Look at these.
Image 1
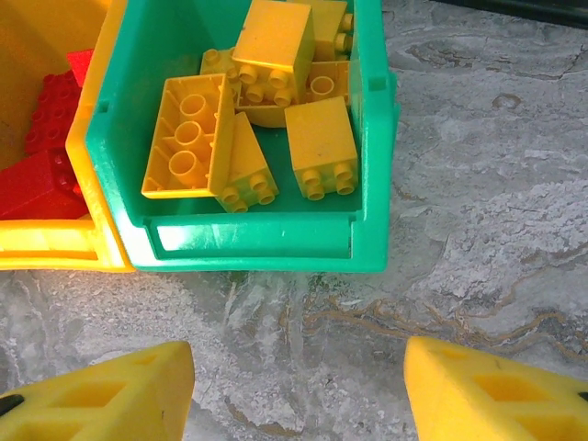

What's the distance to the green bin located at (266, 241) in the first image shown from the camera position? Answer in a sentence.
Relative to the camera, the green bin located at (266, 241) in the first image shown sits at a depth of 15.8 cm.
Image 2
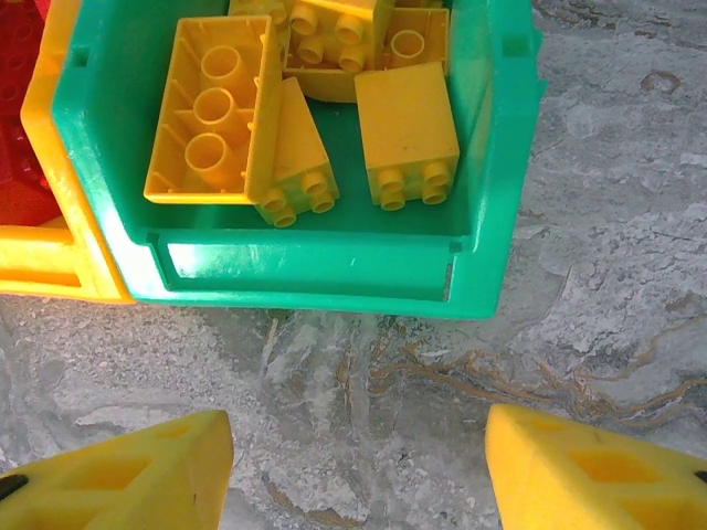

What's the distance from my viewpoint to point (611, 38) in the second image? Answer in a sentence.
From the lens, point (611, 38) in the second image is about 18.4 cm away.
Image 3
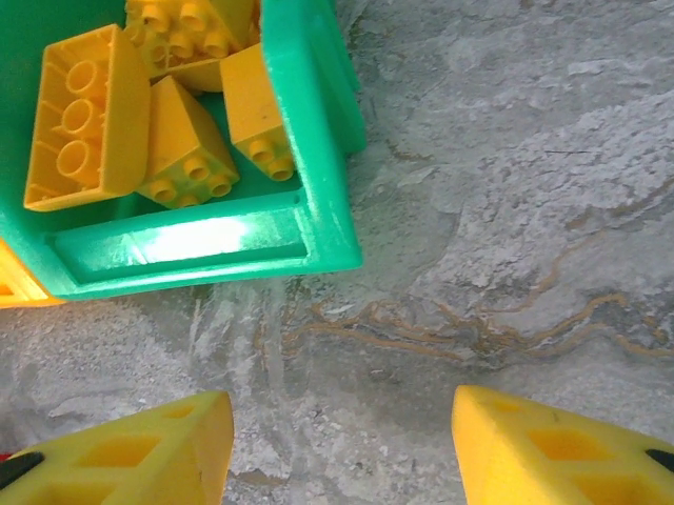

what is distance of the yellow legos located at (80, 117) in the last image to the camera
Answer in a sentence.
The yellow legos located at (80, 117) in the last image lies at roughly 14.1 cm from the camera.
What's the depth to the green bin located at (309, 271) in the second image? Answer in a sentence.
From where the picture was taken, the green bin located at (309, 271) in the second image is about 13.4 cm away.
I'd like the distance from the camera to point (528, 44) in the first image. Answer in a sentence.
Point (528, 44) in the first image appears at a camera distance of 21.4 cm.
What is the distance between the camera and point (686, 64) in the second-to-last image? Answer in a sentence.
In camera coordinates, point (686, 64) in the second-to-last image has a depth of 17.6 cm.
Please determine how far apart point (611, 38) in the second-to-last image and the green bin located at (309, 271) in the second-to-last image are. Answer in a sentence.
The direct distance between point (611, 38) in the second-to-last image and the green bin located at (309, 271) in the second-to-last image works out to 16.8 cm.
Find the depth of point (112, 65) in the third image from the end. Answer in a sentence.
The depth of point (112, 65) in the third image from the end is 15.8 cm.
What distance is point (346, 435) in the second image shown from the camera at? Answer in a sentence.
Point (346, 435) in the second image shown has a depth from the camera of 15.7 cm.
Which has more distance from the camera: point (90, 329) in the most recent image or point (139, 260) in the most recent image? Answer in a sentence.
Comparing point (90, 329) in the most recent image and point (139, 260) in the most recent image, the more distant object is point (90, 329) in the most recent image.
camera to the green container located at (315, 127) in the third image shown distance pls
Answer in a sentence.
The z-distance from the camera to the green container located at (315, 127) in the third image shown is 10.2 cm.
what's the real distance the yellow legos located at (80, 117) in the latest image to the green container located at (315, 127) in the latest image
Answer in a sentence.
As the crow flies, the yellow legos located at (80, 117) in the latest image to the green container located at (315, 127) in the latest image is 9.4 cm.
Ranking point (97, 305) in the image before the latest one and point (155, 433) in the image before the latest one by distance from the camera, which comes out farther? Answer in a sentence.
When point (97, 305) in the image before the latest one and point (155, 433) in the image before the latest one are compared by camera distance, the farther is point (97, 305) in the image before the latest one.
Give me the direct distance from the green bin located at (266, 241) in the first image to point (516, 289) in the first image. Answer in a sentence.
Between the green bin located at (266, 241) in the first image and point (516, 289) in the first image, the distance is 11.9 cm.
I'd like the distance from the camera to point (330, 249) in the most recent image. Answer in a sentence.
Point (330, 249) in the most recent image has a depth from the camera of 12.4 cm.
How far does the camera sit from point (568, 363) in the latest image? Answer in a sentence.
The camera sees point (568, 363) in the latest image at a depth of 12.9 cm.
